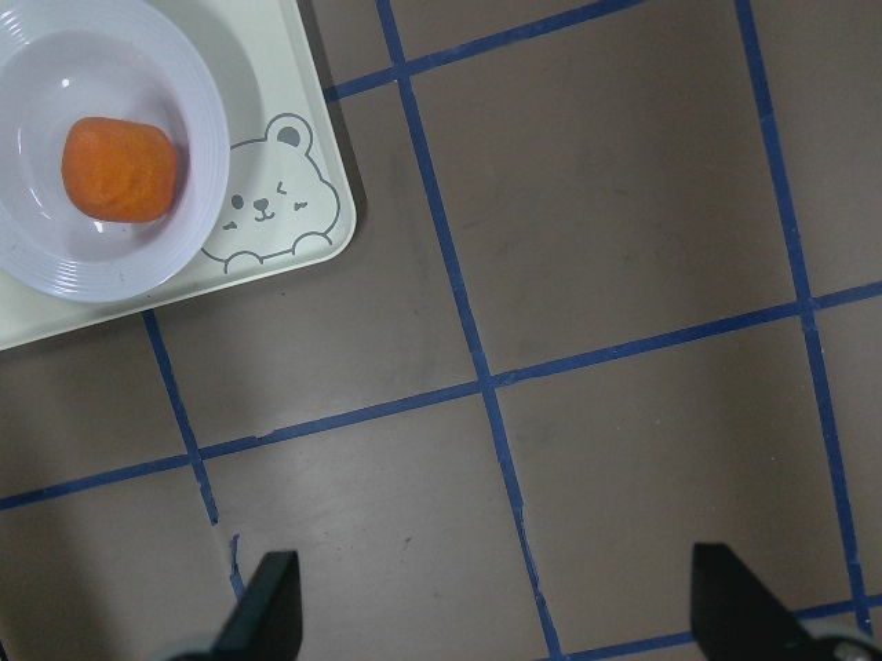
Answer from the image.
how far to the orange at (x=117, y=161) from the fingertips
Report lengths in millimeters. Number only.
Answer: 386
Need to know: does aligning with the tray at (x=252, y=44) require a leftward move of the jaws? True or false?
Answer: True.
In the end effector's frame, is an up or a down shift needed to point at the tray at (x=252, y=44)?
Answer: up
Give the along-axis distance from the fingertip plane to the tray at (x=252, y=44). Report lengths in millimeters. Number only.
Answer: 324
